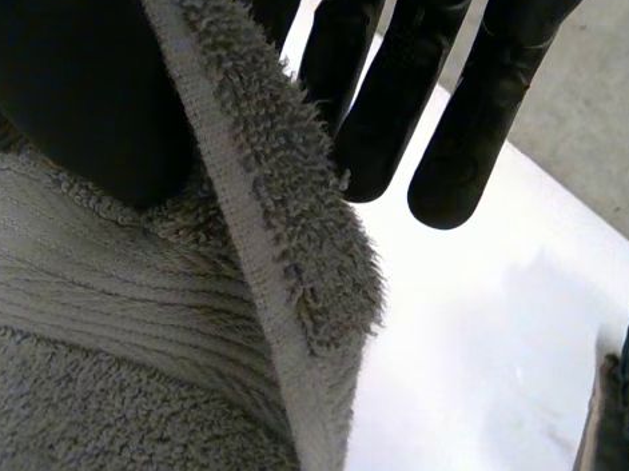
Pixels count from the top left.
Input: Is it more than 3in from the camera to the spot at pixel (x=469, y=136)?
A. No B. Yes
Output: B.
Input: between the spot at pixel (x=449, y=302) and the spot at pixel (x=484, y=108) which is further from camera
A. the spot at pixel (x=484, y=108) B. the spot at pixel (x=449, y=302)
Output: B.
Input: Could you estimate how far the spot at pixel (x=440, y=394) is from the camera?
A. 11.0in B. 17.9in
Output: A.
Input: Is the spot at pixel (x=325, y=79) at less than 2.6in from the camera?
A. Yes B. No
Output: B.
